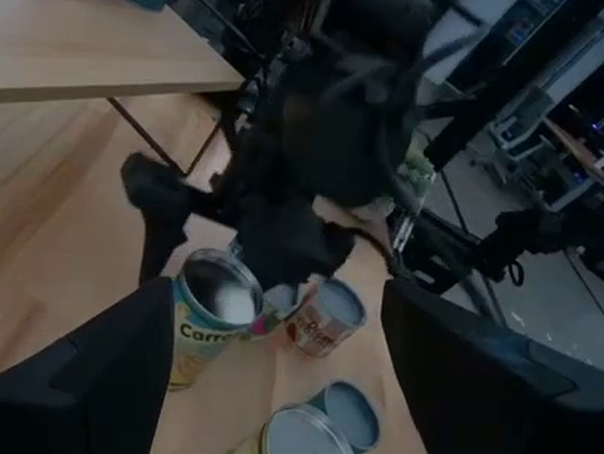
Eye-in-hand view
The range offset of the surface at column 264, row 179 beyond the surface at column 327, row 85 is 6.8 cm.
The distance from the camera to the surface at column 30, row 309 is 34.3 cm.
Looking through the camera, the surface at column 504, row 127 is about 477.8 cm away.
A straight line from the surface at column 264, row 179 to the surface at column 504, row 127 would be 493.5 cm long.
